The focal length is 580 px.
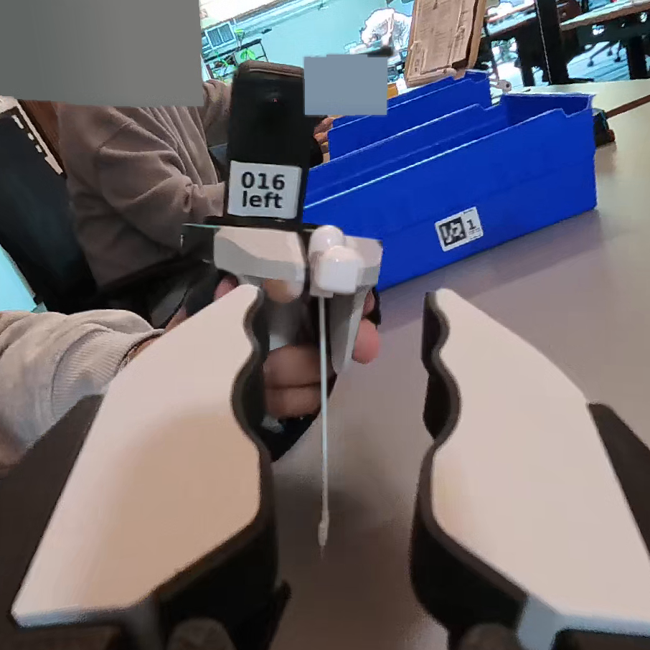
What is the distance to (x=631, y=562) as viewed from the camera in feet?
0.222

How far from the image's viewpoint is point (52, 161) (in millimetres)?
1610

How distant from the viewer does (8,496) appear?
7.8 cm

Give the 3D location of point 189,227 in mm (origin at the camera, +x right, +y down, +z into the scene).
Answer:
(-57, -42, 250)

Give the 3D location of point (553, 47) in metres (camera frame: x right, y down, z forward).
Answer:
(0.641, -0.773, 1.588)

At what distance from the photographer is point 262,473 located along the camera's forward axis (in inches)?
3.17

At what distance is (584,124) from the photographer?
1.615 feet

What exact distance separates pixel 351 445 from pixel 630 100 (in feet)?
2.552

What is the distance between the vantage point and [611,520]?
0.073 m

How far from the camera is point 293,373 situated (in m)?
0.271

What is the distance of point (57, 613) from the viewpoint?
64 mm

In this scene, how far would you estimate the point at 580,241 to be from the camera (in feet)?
1.587

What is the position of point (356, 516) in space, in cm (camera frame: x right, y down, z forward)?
(1.6, 9.6, 29.0)
